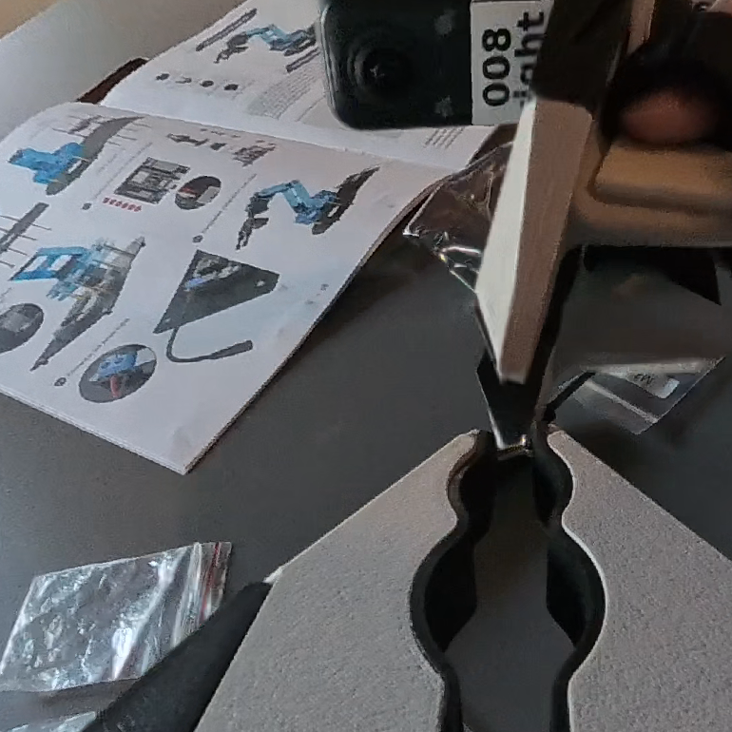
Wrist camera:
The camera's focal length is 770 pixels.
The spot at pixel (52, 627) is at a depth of 27.8cm.
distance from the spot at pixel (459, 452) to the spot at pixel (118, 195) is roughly 38.3cm
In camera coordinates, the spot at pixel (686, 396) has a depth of 26.3cm.
